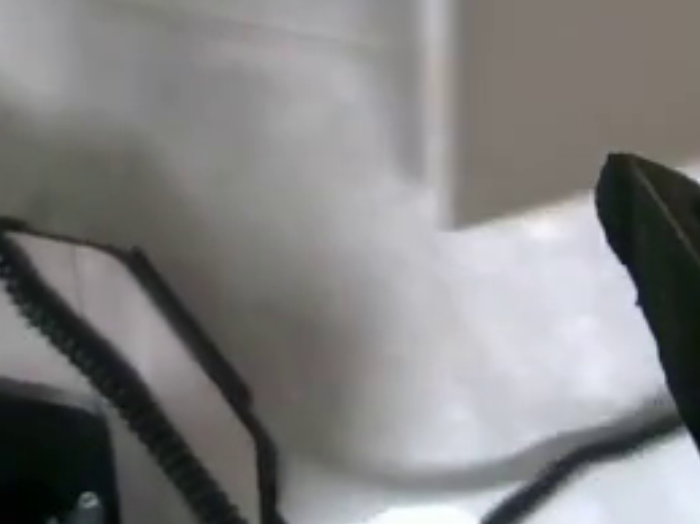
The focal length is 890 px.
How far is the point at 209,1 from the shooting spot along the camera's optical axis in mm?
772

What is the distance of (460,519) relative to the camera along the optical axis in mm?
820

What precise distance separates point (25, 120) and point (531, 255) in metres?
0.460

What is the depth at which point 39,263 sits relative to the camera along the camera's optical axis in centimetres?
53.3

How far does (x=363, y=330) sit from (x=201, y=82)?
0.261 m

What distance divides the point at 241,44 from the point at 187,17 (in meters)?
0.055

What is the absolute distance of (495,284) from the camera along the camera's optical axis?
0.791m

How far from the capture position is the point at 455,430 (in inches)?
31.72

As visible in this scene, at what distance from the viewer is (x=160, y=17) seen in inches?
30.32

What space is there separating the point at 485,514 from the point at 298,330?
8.82 inches

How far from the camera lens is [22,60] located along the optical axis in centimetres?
76.5

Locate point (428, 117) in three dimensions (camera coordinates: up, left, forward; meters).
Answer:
(0.125, -0.065, 0.779)

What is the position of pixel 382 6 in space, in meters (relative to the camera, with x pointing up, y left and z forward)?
(0.224, -0.027, 0.778)

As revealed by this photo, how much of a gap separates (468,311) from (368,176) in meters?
0.144

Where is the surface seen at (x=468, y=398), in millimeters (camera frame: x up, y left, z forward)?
(-117, -98, 801)

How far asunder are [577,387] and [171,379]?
399 mm

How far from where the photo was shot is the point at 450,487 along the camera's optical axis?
2.661 feet

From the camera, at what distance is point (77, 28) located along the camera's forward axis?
767mm
